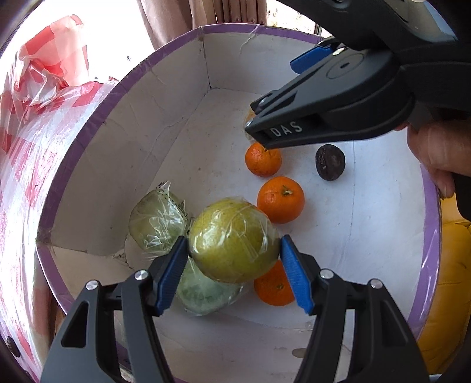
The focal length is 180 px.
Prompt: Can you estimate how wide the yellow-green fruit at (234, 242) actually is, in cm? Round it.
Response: 5 cm

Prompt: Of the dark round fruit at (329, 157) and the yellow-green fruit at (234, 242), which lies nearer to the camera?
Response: The yellow-green fruit

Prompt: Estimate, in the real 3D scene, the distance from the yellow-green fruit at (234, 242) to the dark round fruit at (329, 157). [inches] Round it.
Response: 6 in

